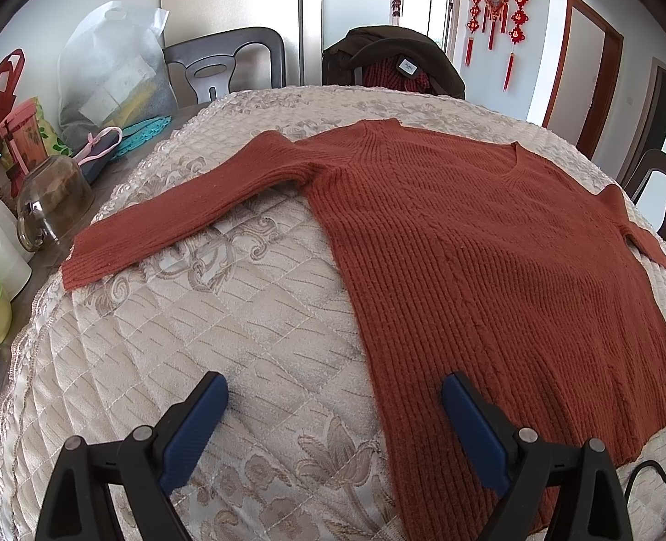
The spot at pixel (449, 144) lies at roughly 33.3 centimeters from the camera.
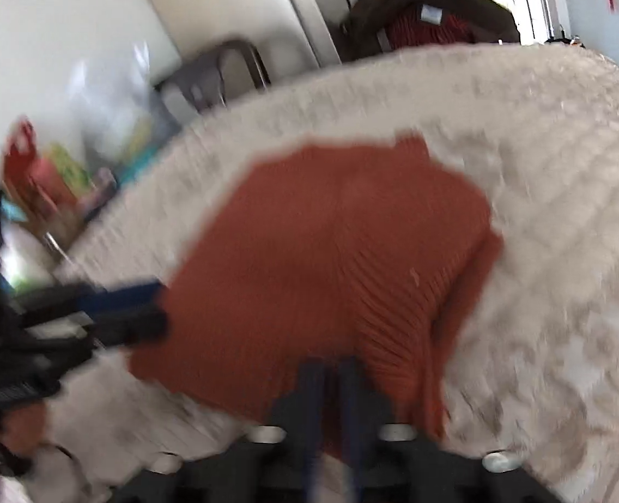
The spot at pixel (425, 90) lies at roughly 37.2 centimeters from the camera.
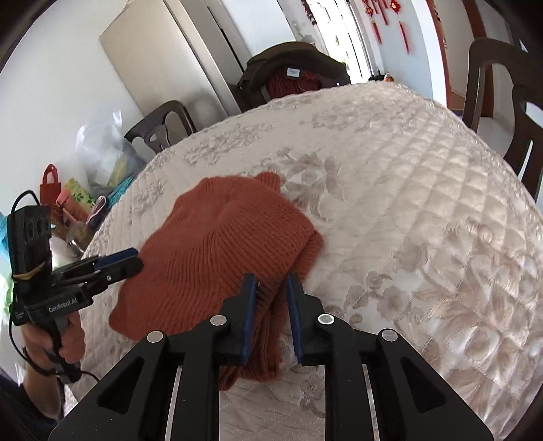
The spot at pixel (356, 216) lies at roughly 17.7 centimeters from the camera.
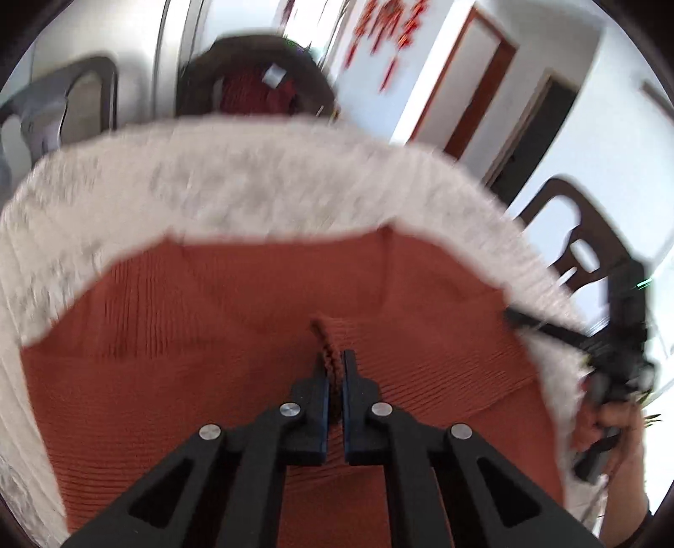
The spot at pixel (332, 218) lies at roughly 25.3 centimeters from the camera.
